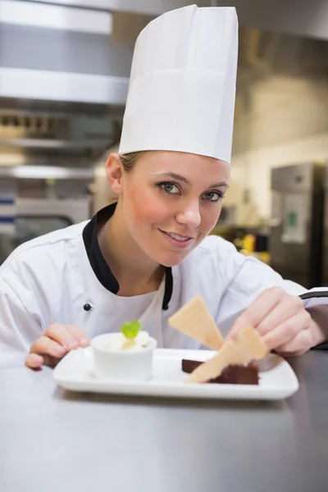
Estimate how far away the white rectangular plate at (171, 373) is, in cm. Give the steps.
Opposite edges: (54, 368), (298, 379)
Real size ≈ 28.9 cm
Apparent size = √((298 - 54)² + (379 - 368)²) = 244 px
Focal length ≈ 450 px
Distance = focal length · real size / apparent size = 450 · 28.9 / 244 = 53.3 cm
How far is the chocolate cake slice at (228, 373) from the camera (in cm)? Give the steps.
Opposite edges: (181, 369), (258, 374)
Real size ≈ 10.1 cm
Apparent size = √((258 - 181)² + (374 - 369)²) = 77 px
Distance = focal length · real size / apparent size = 450 · 10.1 / 77 = 59.0 cm
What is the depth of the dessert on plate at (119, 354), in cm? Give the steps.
Opposite edges: (90, 345), (156, 345)
Real size ≈ 8.6 cm
Apparent size = 156 - 90 = 66 px
Distance = focal length · real size / apparent size = 450 · 8.6 / 66 = 58.6 cm
